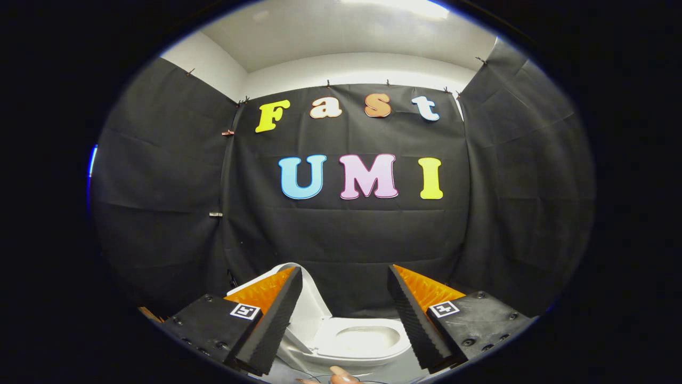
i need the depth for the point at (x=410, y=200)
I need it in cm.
100.4 centimetres

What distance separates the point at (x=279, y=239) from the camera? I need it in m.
1.007 metres

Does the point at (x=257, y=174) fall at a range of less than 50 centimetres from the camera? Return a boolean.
false

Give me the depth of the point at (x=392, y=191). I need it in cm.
102.8 centimetres

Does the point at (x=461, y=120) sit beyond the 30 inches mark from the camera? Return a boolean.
true

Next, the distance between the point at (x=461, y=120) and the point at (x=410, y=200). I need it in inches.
40.9 inches

